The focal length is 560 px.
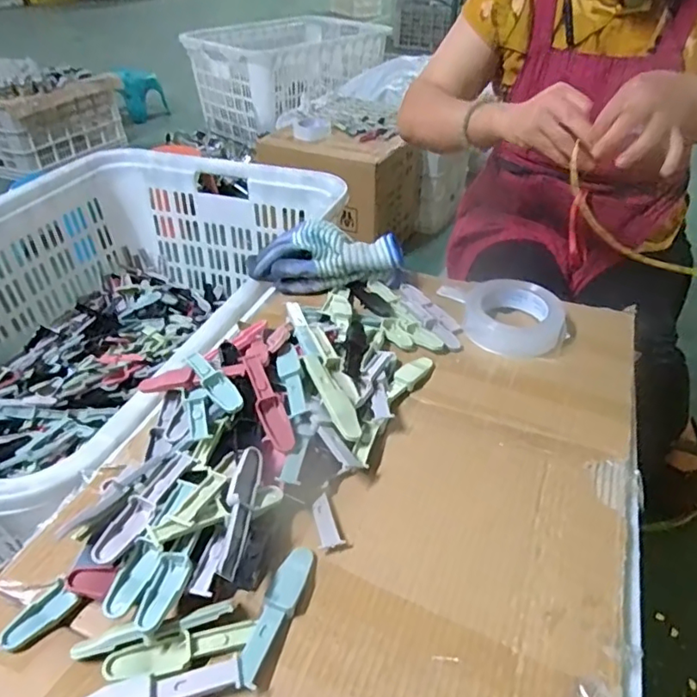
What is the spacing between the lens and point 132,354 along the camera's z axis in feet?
3.697

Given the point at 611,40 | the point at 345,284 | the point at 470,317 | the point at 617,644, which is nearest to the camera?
the point at 617,644

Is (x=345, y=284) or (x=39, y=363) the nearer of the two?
(x=345, y=284)

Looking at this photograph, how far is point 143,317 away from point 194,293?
0.451 ft

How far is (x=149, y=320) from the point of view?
122.2 cm

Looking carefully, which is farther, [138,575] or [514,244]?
[514,244]

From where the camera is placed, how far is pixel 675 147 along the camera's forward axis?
0.578m

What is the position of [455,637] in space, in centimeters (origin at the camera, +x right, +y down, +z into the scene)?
(7.3, 19.7, 38.0)

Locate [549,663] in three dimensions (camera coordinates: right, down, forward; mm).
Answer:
(132, 207, 366)

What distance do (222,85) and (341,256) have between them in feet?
6.362

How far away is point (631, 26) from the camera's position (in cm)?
81.3

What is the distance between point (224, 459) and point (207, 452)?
1.5 cm

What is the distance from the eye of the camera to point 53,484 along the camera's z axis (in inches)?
19.84

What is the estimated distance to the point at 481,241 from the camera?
3.117 feet

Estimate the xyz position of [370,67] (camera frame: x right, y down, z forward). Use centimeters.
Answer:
(9.3, -119.1, 235.8)

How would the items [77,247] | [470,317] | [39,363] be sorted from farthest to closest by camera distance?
[77,247], [39,363], [470,317]

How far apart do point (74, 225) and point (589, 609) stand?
113.8cm

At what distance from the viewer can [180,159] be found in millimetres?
1196

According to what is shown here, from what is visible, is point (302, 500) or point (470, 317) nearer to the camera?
point (302, 500)

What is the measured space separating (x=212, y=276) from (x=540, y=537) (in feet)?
3.366

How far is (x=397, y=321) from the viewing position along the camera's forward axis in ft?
2.158

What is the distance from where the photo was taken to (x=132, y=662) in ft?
1.189

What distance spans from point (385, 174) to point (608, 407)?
1070mm
